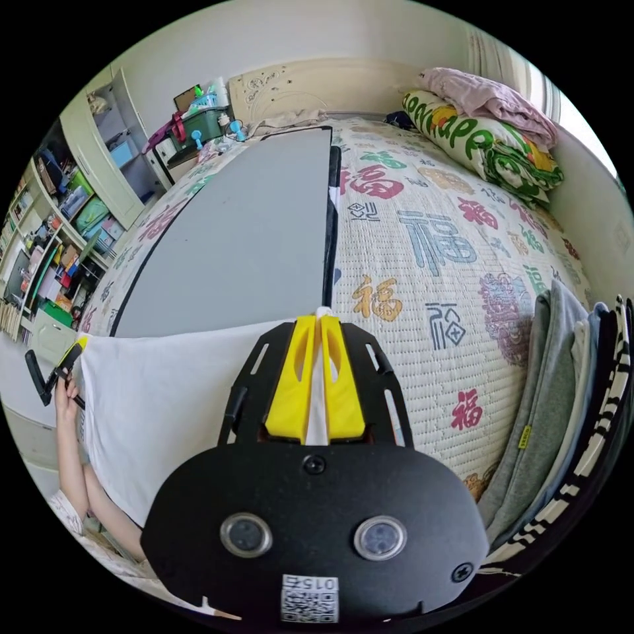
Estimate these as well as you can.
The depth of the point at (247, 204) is 70.8 cm.
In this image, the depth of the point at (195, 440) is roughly 34.2 cm.
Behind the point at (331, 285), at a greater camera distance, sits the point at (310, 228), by 9.0 cm.
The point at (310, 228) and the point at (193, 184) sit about 149.9 cm from each other.
